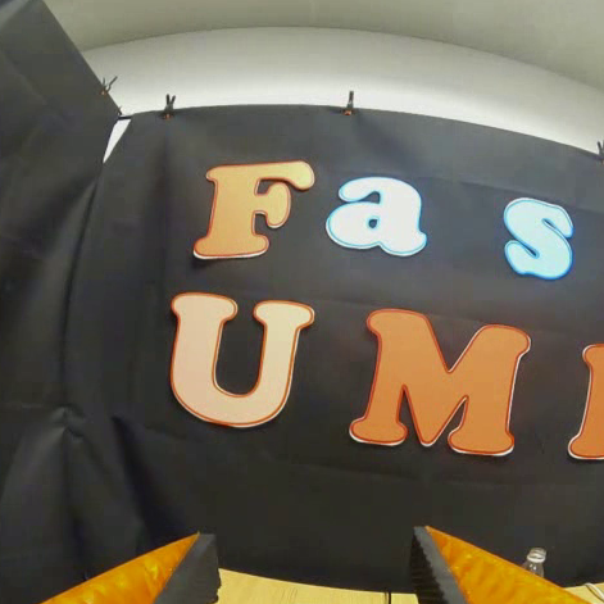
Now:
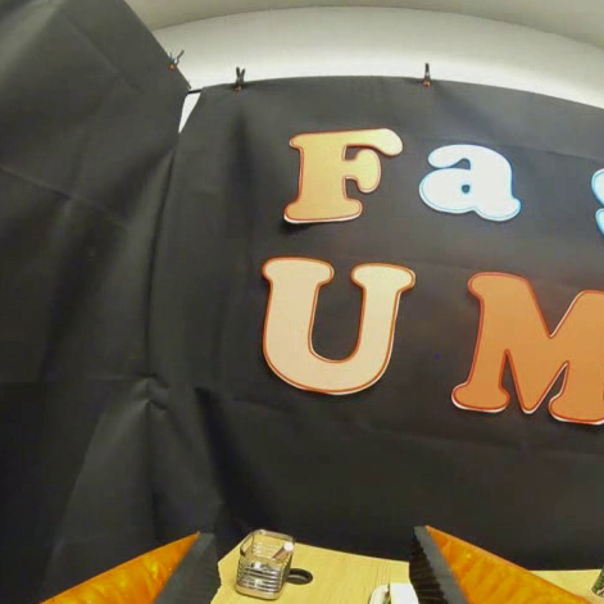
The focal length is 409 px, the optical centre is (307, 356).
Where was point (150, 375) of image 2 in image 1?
[67, 404]
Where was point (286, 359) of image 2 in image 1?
[192, 393]
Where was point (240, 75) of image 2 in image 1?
[169, 101]
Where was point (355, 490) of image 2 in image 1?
[259, 517]
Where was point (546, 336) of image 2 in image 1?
[445, 371]
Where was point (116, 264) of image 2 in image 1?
[34, 297]
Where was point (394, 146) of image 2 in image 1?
[306, 180]
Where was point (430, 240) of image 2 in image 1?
[333, 276]
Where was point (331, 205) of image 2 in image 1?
[239, 241]
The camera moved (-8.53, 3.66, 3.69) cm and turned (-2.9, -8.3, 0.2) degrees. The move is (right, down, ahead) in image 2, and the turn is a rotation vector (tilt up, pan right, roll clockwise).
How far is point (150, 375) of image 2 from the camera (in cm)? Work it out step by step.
Same point in image 1: (67, 404)
Lens distortion: too large to triangulate
Depth by eye ≈ 96.1 cm
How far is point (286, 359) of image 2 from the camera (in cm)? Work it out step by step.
Same point in image 1: (192, 393)
Lens distortion: too large to triangulate
Depth by eye ≈ 90.1 cm
